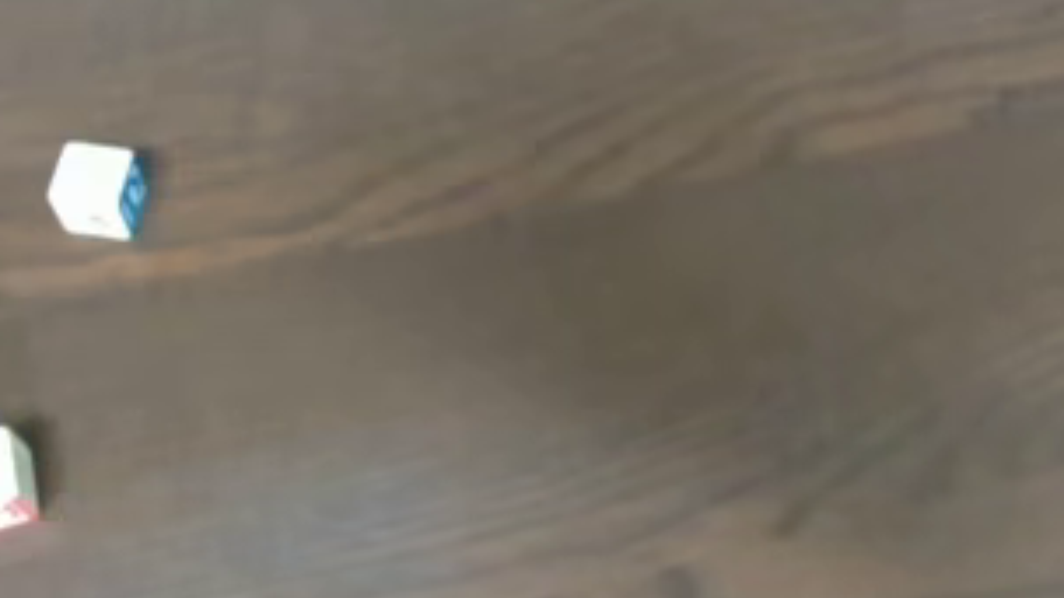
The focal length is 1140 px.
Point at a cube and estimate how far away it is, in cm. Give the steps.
Location: (96, 190)
Endpoints: (50, 184), (144, 197)
Size in the image = √((144 - 50)² + (197 - 184)²) = 95 px
Real size ≈ 3.9 cm
Depth = focal length · real size / size in the image = 1140 · 3.9 / 95 = 46.8 cm
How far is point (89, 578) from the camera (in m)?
0.45
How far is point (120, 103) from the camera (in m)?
0.55
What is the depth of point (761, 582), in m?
0.47
